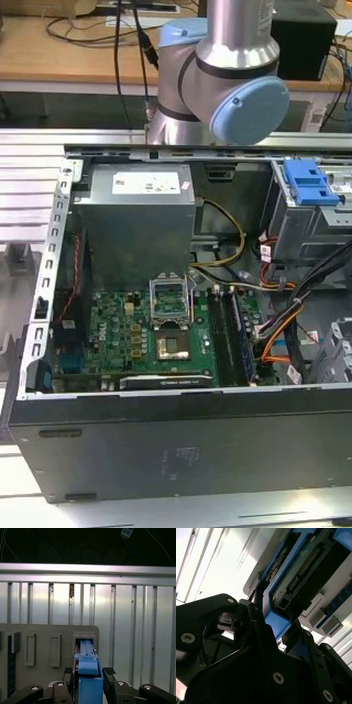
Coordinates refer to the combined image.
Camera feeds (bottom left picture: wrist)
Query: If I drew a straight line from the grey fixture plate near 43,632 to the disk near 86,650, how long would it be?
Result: 12.6 centimeters
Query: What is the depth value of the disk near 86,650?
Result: 17.3 centimeters
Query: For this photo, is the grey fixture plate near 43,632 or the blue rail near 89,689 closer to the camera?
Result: the blue rail
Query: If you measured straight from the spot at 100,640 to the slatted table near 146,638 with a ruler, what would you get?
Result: 8.9 centimeters
